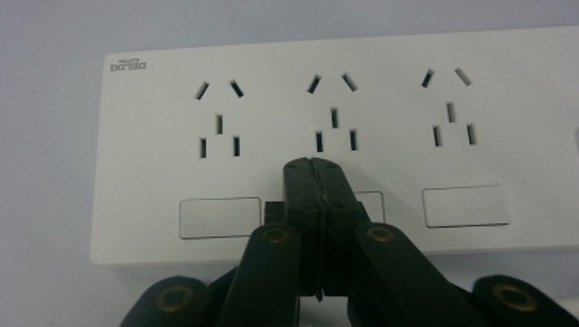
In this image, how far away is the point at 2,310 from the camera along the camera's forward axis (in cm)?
13.4

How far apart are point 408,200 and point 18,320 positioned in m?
0.170

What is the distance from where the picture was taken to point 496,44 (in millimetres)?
128

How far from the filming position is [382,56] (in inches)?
5.04

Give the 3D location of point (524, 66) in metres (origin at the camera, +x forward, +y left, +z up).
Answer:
(0.126, -0.092, 0.038)

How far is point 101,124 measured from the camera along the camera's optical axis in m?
0.125

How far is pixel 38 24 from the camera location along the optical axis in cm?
16.5

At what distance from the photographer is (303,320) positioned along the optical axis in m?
0.127

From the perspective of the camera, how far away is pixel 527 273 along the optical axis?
132 mm

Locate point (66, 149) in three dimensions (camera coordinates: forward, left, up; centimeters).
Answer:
(14.9, 10.7, 0.7)

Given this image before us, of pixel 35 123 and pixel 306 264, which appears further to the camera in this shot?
pixel 35 123

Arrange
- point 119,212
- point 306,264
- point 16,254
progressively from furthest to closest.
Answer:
point 16,254
point 119,212
point 306,264

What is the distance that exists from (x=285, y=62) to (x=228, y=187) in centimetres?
5.5

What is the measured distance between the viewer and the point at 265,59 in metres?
0.129

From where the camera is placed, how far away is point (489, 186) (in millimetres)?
116

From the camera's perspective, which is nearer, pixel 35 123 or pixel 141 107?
pixel 141 107

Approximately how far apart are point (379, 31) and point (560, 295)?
0.138 m

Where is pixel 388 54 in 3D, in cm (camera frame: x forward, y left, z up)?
(12.8, -3.9, 4.4)

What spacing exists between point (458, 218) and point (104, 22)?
189 millimetres

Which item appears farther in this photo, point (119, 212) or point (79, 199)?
point (79, 199)

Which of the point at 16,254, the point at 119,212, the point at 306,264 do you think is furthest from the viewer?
the point at 16,254

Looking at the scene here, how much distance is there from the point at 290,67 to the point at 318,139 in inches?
1.24

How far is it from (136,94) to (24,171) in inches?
2.94
